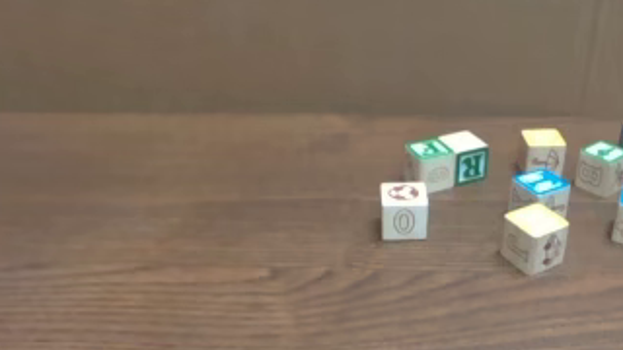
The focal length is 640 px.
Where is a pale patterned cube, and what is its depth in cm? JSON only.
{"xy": [403, 195], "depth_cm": 42.7}
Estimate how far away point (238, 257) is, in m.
0.42
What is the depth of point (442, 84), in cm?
62.1
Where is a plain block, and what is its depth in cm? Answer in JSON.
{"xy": [602, 175], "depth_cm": 47.6}
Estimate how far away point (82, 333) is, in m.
0.36
